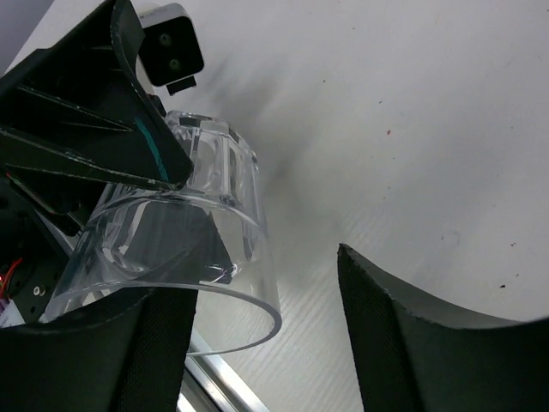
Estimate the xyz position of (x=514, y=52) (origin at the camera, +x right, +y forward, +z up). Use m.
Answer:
(0.162, 0.223, 0.103)

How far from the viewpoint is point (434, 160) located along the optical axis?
22.4 cm

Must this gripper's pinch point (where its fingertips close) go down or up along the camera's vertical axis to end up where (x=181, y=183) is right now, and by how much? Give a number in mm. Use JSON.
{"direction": "up", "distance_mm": 29}

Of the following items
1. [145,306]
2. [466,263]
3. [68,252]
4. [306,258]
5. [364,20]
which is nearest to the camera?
[145,306]

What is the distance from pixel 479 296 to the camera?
0.636 ft

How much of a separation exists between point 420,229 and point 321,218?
0.221 ft

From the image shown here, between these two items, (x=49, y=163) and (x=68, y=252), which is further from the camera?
(x=68, y=252)

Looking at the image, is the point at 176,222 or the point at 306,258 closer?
the point at 176,222

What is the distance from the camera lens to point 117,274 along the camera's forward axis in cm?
10.8

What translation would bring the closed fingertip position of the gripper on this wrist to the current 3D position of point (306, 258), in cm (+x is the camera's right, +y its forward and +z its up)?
(2.6, 9.2, -1.7)

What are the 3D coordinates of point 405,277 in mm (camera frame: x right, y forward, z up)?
(84, 212, -45)

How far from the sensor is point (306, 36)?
296 millimetres

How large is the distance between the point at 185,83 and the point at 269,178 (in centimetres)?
9.6

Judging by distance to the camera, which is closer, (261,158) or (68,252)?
(261,158)

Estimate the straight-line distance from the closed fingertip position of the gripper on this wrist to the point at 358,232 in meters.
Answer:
0.103

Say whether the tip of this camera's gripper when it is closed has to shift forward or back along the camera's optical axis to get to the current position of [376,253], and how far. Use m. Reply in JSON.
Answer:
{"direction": "forward", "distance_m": 0.074}

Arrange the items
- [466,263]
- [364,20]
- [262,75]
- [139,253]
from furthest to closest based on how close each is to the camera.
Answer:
[262,75]
[364,20]
[466,263]
[139,253]

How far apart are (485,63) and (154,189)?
0.776 ft

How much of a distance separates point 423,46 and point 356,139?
8.6 centimetres

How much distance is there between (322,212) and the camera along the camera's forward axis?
0.807 ft

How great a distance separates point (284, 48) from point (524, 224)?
0.763 feet

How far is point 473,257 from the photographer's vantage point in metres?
0.200

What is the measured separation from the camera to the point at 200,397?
0.247 metres

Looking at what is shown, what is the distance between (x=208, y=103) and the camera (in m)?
0.321

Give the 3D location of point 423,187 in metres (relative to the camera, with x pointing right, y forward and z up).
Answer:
(0.100, 0.223, 0.013)

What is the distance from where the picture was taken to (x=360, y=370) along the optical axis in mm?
116

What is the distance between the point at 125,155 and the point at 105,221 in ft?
0.084
